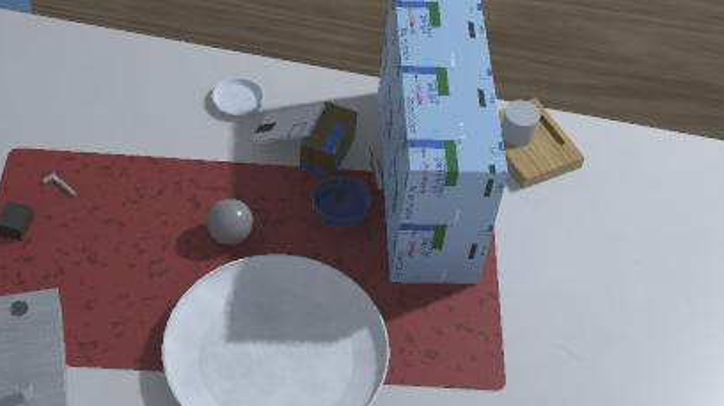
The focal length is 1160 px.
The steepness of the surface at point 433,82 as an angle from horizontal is 0 degrees.
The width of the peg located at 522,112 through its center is 3 centimetres.
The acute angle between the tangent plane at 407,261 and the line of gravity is 0 degrees.
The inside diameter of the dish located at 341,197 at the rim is 5 centimetres.
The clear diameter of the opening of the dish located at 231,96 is 5 centimetres.
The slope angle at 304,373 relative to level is 0 degrees.
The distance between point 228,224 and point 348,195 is 13 centimetres.
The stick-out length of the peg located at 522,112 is 3 centimetres.
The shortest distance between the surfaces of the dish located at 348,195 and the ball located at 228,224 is 6 centimetres.
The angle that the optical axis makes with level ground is 51 degrees.
